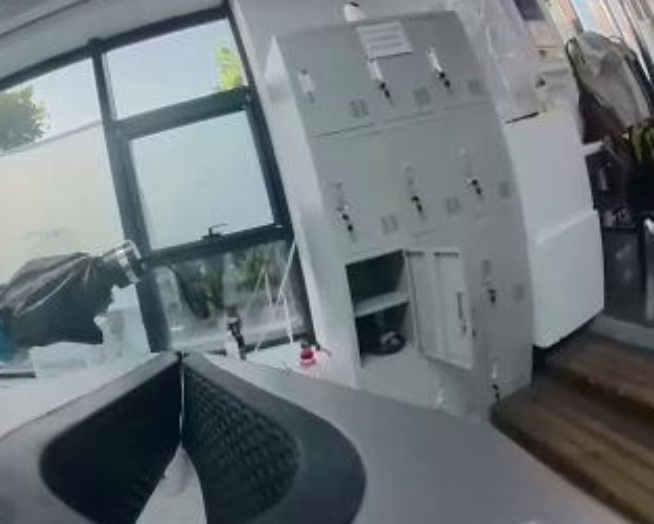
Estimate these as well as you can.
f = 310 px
[request] What's the distance to the surface at 431,186 from the camera position? Answer in a sentence.
[reply] The distance between the lens and the surface at 431,186 is 1.3 m.
[request] how far away is the surface at 17,82 from the camera in this shot
Answer in a sentence.
[reply] Along the camera's viewing axis, the surface at 17,82 is 1.2 m out.
[request] Which one is deeper in the image, the surface at 55,297 or the surface at 439,76? Answer in a sentence.
[reply] Given the surface at 439,76 and the surface at 55,297, the farther one from the lens is the surface at 439,76.
[request] Work out whether the surface at 404,122 or the surface at 51,282 is the more distant one. Answer in a sentence.
[reply] From the camera's viewpoint, the farther of the surface at 404,122 and the surface at 51,282 is the surface at 404,122.
[request] please estimate depth for the surface at 410,243
Answer in a sentence.
[reply] The surface at 410,243 appears at a camera distance of 1.3 m.
[request] Judging from the image, how far is the surface at 404,122 from the surface at 51,282? Answer in a sentence.
[reply] The straight-line distance between the surface at 404,122 and the surface at 51,282 is 1.3 m.
